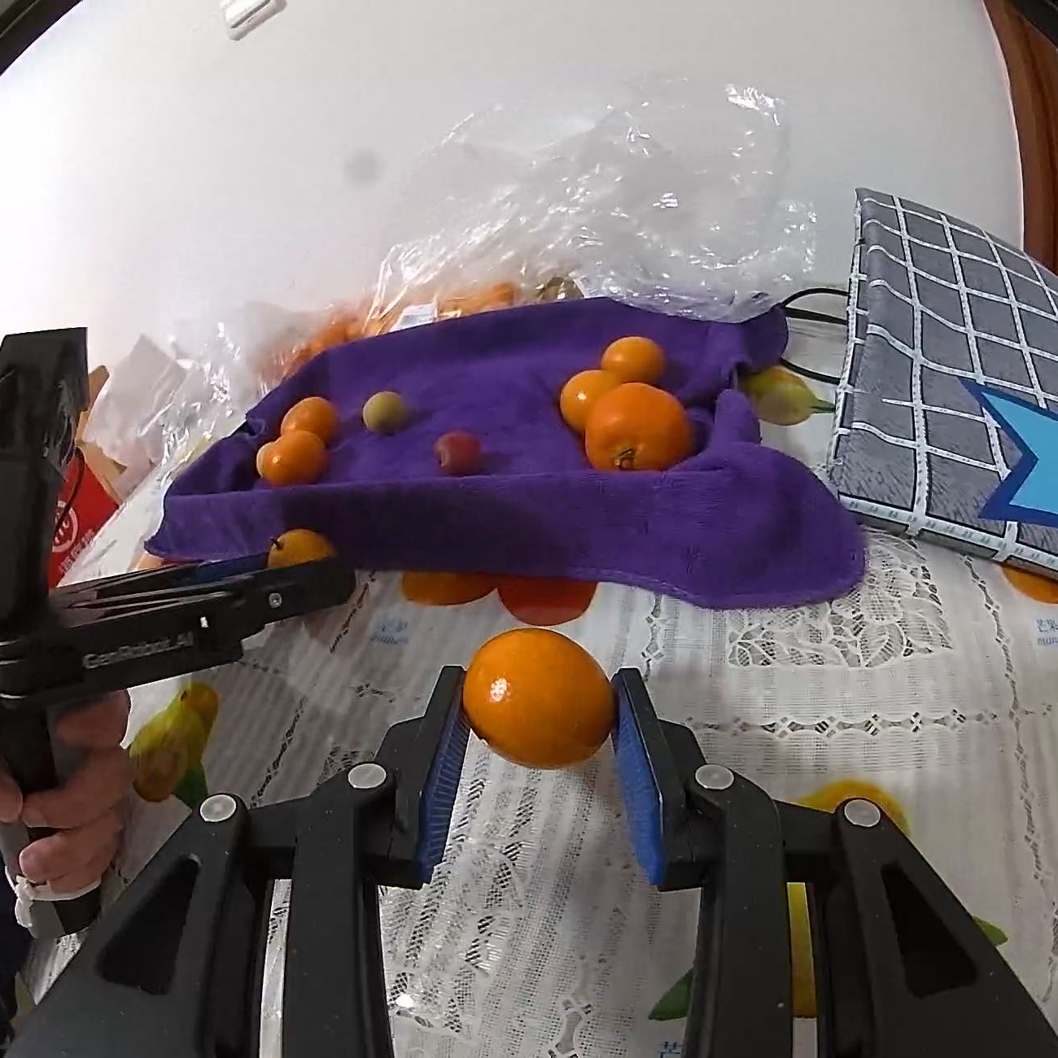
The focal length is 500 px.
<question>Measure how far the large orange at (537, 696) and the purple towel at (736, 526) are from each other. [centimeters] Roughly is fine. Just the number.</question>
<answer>8</answer>
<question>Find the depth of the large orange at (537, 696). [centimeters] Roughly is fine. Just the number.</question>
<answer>10</answer>
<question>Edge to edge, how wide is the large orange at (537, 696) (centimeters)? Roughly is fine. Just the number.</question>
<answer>3</answer>
